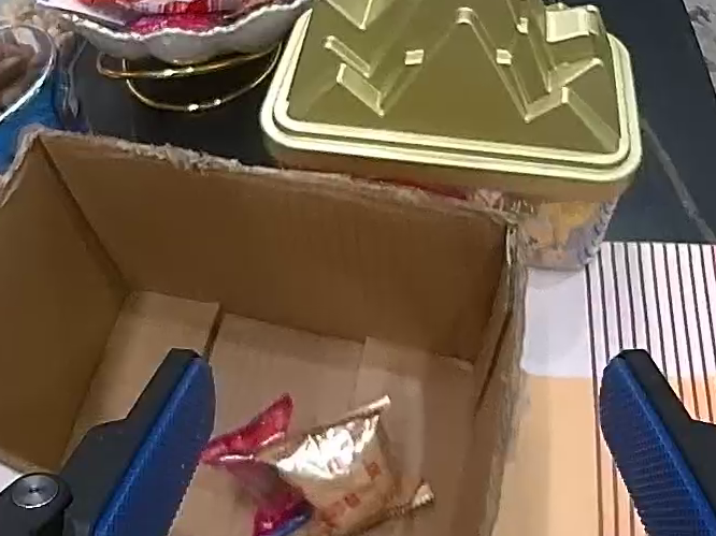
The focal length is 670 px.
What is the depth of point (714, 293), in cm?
40.1
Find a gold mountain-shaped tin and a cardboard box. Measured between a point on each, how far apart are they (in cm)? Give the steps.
Gold mountain-shaped tin: pixel (442, 74), depth ≈ 32.4 cm
Cardboard box: pixel (334, 292), depth ≈ 32.9 cm
Gap in the image plane ≈ 12.1 cm
Depth gap = 32.9 - 32.4 = 0.5 cm
Total distance = √(gap in the image plane² + depth gap²) = √(12.1² + 0.5²) = 12.1 cm
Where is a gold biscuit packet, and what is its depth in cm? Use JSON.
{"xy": [341, 462], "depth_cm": 27.6}
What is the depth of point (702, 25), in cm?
120.3
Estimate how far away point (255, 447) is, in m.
0.295
